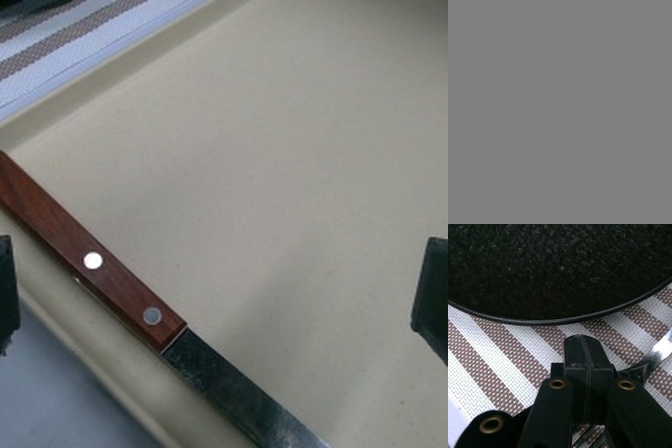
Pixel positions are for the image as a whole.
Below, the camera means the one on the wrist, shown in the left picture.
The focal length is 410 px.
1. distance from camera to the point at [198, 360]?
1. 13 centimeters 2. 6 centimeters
1
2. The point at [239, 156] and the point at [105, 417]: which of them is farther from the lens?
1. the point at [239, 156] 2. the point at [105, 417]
1
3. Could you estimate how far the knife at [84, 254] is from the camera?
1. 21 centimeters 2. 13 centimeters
2
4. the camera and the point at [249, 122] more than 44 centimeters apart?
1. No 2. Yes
1
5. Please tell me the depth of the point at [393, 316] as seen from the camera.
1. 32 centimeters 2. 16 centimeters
2
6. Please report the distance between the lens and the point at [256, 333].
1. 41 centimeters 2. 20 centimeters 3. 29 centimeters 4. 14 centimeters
4
